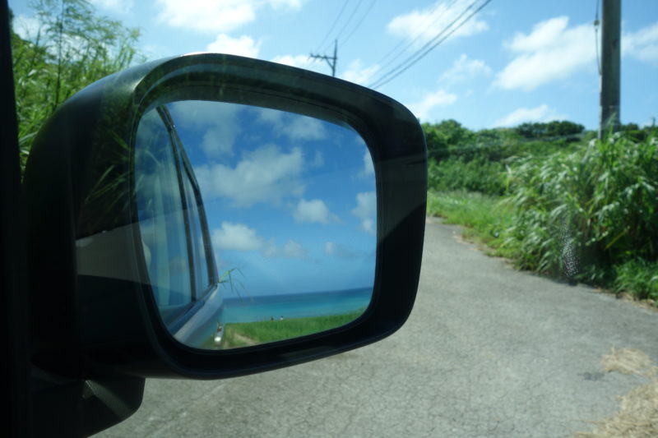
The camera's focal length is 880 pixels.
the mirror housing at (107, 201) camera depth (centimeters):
48.9
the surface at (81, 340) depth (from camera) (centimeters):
49.1
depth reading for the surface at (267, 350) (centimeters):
61.0
